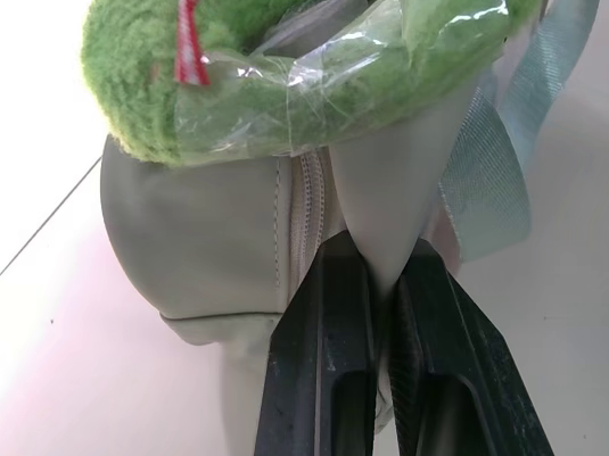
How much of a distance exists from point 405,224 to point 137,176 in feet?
0.226

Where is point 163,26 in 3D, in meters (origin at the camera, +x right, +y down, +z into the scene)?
(-0.020, -0.029, 0.064)

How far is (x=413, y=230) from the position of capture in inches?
2.79

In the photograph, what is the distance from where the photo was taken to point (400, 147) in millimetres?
61

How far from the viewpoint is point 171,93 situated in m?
0.063

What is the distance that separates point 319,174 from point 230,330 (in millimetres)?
81

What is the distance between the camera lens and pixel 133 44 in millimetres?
64

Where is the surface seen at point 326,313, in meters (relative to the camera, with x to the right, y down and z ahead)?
(0.003, 0.012, 0.066)

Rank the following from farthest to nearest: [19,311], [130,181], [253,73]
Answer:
[19,311] > [130,181] > [253,73]

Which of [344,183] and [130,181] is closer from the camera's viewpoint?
[344,183]

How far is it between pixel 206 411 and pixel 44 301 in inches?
4.15

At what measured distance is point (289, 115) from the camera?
0.060 meters

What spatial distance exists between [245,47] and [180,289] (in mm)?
82

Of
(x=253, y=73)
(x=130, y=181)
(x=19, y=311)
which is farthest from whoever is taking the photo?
(x=19, y=311)

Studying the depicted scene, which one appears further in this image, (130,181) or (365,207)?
(130,181)

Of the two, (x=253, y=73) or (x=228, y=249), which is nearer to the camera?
(x=253, y=73)

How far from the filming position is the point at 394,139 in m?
0.060

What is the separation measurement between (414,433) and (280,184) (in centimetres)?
5.2

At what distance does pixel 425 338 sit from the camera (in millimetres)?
63

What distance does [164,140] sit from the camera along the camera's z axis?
0.065 metres

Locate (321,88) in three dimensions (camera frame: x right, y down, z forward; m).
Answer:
(0.002, -0.018, 0.057)

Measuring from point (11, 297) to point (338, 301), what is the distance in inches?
9.16

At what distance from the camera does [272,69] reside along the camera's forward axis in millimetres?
61
